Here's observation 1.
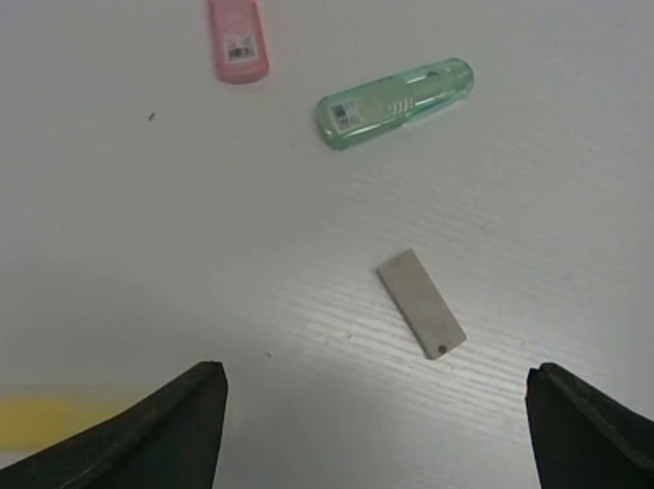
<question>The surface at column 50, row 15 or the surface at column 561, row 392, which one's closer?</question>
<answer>the surface at column 561, row 392</answer>
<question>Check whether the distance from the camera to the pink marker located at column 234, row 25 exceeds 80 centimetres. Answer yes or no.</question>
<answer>no</answer>
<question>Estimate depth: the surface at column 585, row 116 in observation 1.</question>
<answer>34.4 centimetres</answer>
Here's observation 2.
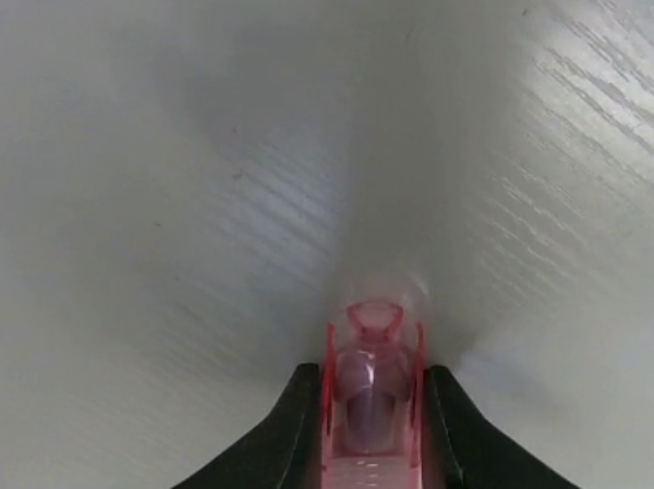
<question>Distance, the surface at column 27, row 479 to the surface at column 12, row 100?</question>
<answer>11.2 centimetres</answer>
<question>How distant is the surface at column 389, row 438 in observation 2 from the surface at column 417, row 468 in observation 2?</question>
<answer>1.4 centimetres</answer>
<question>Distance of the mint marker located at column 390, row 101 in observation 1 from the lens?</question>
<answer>33.9 centimetres</answer>
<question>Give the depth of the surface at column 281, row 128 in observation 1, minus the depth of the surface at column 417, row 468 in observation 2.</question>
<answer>19.4 centimetres</answer>
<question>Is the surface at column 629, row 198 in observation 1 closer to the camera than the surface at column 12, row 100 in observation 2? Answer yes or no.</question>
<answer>no</answer>
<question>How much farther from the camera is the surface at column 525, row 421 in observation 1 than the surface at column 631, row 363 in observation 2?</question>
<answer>17.6 centimetres</answer>
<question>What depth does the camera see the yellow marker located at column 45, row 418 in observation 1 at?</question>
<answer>31.4 centimetres</answer>
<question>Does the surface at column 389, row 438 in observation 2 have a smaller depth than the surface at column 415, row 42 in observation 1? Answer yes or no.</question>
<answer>yes</answer>
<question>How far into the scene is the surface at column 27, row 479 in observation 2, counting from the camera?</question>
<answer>18.7 centimetres</answer>
